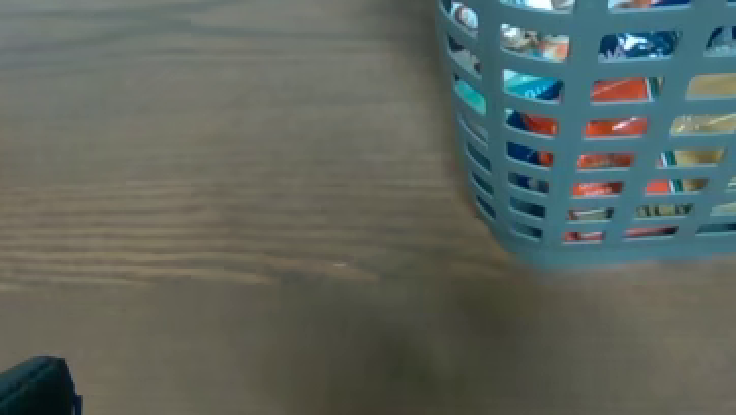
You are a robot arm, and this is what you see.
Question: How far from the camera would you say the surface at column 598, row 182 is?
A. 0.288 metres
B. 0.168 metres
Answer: A

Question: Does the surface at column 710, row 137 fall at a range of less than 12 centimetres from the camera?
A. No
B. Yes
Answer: A

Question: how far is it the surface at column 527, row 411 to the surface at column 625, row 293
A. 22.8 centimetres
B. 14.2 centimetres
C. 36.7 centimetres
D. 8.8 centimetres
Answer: D

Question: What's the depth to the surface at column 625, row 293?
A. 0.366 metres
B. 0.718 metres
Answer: A

